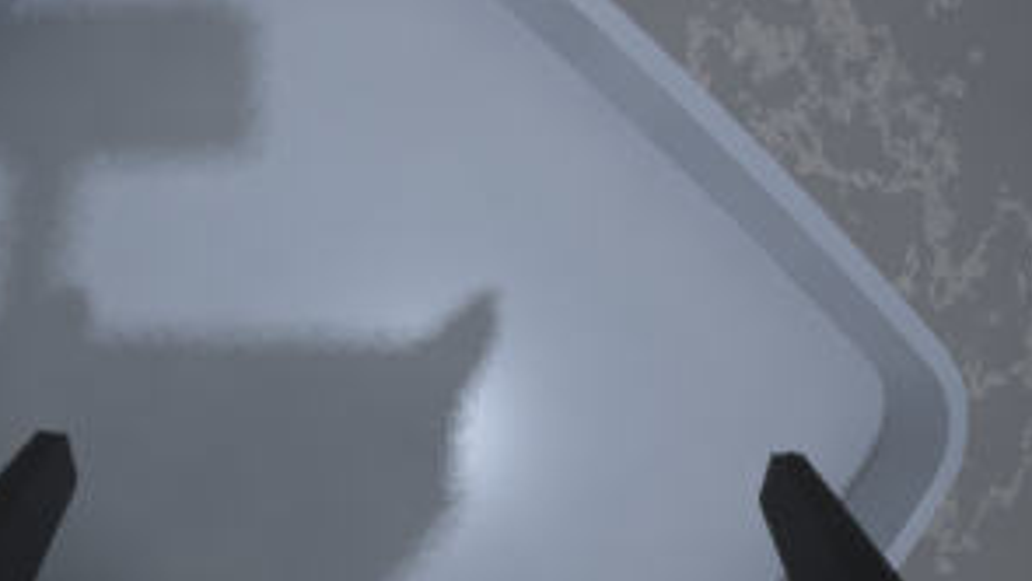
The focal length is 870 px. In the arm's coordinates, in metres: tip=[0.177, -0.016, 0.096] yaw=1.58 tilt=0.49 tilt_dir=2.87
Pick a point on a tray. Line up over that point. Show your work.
Tray: pixel (341, 337)
Going straight down, the gripper lands at: (359, 387)
Offset right in the image ≈ -0.005 m
Offset up in the image ≈ 0.011 m
Image right, in the arm's axes = (cos(yaw), sin(yaw)) = (cos(1.58), sin(1.58)) = (-0.009, 1.000)
Image up, in the arm's axes = (-sin(yaw), cos(yaw)) = (-1.000, -0.009)
Move = offset right × image right + offset up × image up = -0.005 × (-0.009, 1.000) + 0.011 × (-1.000, -0.009) = (-0.011, -0.005) m
New position = tip + move = (0.177, -0.016) + (-0.011, -0.005) = (0.166, -0.021) m
Distance to move = √((-0.011)² + (-0.005)²) = 0.012 m
Lined up already (within 0.02 m)? 0.012 < 0.02, so yes
